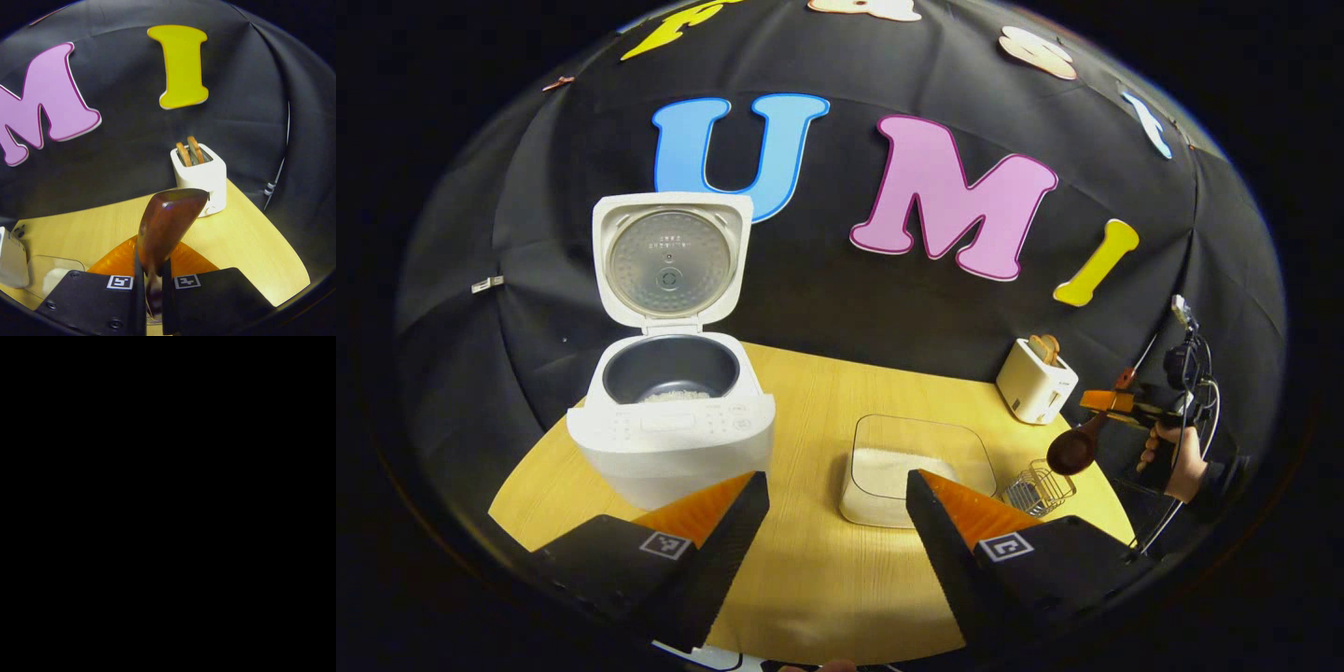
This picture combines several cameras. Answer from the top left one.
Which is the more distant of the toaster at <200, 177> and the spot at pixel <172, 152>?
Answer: the spot at pixel <172, 152>
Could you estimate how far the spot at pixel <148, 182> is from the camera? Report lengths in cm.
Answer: 55.8 centimetres
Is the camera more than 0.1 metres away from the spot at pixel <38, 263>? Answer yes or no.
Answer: yes
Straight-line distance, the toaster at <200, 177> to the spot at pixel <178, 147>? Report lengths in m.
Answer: 0.148 metres
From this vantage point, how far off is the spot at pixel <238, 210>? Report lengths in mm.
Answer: 408 millimetres
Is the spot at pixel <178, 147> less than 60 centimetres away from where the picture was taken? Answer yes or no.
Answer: yes
